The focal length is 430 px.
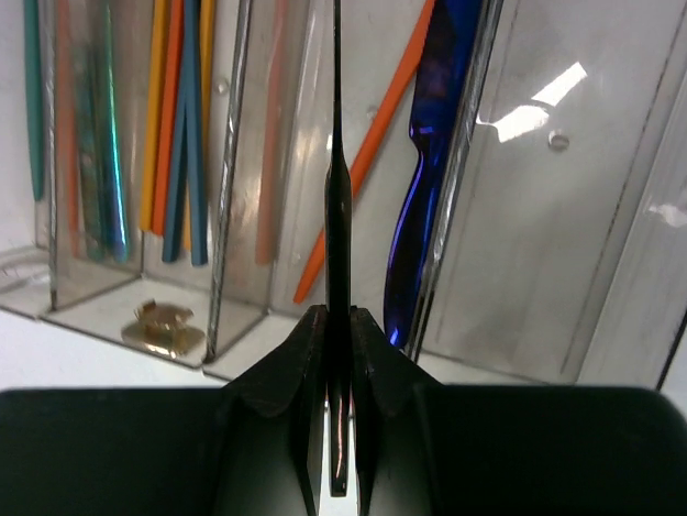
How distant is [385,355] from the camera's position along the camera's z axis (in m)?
0.098

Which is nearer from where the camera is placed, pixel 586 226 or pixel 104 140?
pixel 586 226

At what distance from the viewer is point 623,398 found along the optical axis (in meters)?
0.033

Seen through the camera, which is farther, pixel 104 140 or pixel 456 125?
pixel 104 140

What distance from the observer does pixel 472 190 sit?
0.193m

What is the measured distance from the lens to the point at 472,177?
0.192 m

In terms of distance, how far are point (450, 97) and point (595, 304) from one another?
4.36 inches

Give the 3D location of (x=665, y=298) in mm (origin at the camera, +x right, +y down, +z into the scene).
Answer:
(138, 17, 185)

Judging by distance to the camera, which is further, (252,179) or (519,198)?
(252,179)

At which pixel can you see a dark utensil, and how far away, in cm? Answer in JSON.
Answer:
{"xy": [338, 193], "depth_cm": 11.5}

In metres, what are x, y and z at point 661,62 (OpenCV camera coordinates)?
(0.122, -0.075, 0.166)

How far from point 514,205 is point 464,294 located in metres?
0.046

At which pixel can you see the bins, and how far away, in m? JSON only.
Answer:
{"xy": [539, 215], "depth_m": 0.189}

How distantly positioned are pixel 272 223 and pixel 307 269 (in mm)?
28

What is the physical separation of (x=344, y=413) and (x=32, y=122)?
0.237 meters

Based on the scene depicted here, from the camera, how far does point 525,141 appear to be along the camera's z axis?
7.22 inches

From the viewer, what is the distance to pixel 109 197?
23.1 centimetres

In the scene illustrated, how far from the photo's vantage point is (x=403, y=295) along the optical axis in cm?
20.0

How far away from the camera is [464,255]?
7.90 inches
